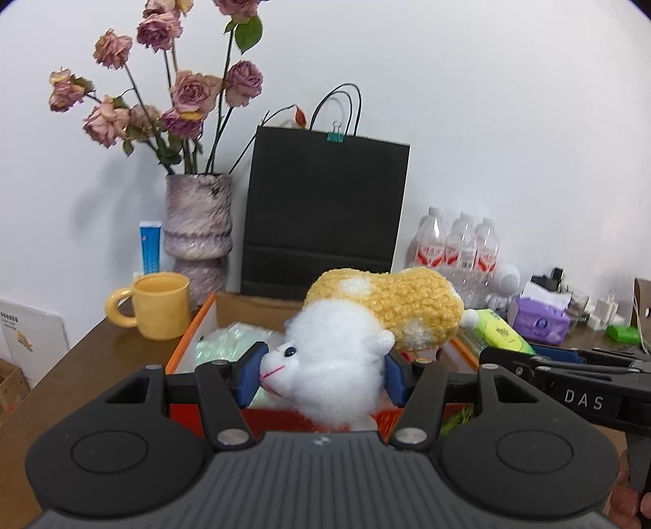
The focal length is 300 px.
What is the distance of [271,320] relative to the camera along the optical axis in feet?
1.426

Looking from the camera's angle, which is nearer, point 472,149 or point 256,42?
point 256,42

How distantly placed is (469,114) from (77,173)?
930mm

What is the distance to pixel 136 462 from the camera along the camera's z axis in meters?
0.044

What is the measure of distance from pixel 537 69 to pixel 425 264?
63.7 centimetres

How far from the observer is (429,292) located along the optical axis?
0.551 feet

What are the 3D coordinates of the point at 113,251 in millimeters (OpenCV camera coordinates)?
(-493, -53, 594)

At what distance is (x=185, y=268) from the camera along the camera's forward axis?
0.508m

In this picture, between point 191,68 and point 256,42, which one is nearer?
point 256,42

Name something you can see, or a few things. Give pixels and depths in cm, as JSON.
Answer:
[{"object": "plush toy", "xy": [366, 325], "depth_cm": 14.3}, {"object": "orange-rimmed box", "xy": [185, 342], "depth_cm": 29.1}]

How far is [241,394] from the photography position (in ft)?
0.321

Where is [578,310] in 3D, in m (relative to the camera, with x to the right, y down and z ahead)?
(0.635, 0.092, 0.553)

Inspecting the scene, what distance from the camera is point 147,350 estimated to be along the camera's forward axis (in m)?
0.372

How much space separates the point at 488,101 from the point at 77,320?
1193 millimetres

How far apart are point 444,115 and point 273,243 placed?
45.5 cm

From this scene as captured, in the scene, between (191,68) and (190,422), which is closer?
(190,422)

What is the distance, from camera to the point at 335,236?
1.615 ft

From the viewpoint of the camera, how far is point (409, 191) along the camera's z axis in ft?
1.980
